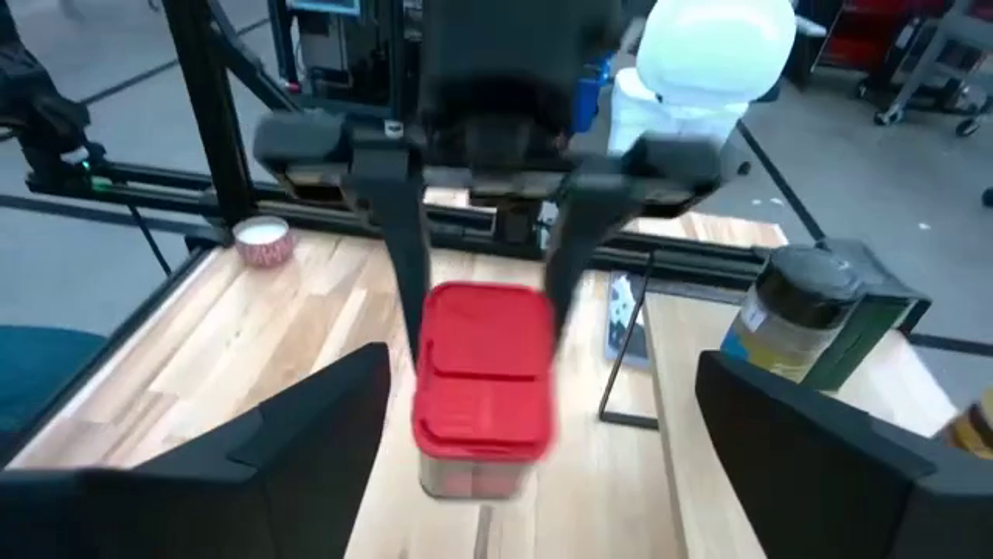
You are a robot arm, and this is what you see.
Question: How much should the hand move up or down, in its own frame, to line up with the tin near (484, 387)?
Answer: 1.5 in down.

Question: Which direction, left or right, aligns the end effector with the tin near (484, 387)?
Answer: Left.

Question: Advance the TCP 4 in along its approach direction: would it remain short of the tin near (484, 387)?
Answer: No.

